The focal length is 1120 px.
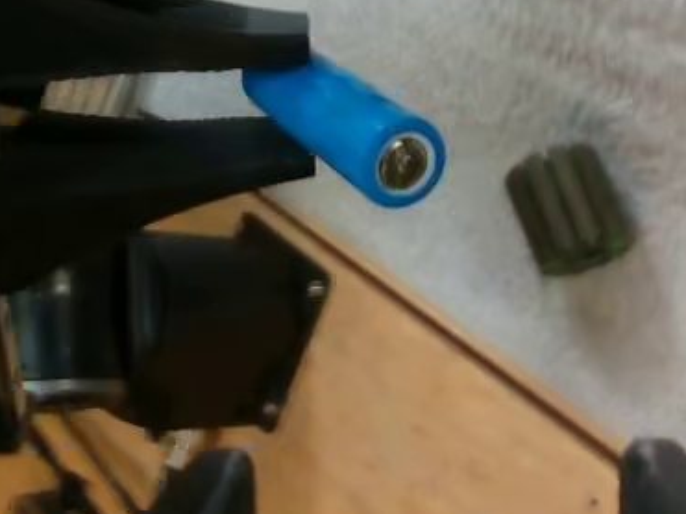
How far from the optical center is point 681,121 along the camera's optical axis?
1.412ft

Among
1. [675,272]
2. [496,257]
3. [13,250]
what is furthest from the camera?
[496,257]

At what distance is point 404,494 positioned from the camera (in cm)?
52.2

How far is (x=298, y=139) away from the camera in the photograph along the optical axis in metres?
0.24

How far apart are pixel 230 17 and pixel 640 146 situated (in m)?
0.25

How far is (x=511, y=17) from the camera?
0.49 m

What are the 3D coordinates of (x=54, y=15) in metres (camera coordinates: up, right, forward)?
(0.047, -0.056, 0.218)

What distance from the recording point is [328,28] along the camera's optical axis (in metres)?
0.58

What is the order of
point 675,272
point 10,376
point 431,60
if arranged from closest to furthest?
point 10,376 → point 675,272 → point 431,60

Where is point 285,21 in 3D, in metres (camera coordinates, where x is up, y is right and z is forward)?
(0.051, -0.012, 0.241)

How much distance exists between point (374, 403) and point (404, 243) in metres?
0.08

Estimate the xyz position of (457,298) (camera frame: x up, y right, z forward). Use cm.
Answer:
(-1.9, 5.2, 50.5)

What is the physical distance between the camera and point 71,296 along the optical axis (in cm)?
49.4

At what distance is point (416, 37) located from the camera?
53.5cm

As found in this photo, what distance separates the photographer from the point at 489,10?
50.4cm

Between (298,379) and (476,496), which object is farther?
(298,379)

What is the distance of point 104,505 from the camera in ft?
2.29

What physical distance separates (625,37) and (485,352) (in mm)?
147

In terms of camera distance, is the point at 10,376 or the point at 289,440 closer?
the point at 10,376

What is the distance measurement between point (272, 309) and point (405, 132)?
1.199ft

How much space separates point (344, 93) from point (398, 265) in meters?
0.32

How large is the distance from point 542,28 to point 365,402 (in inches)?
7.70

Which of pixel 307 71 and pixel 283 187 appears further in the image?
pixel 283 187
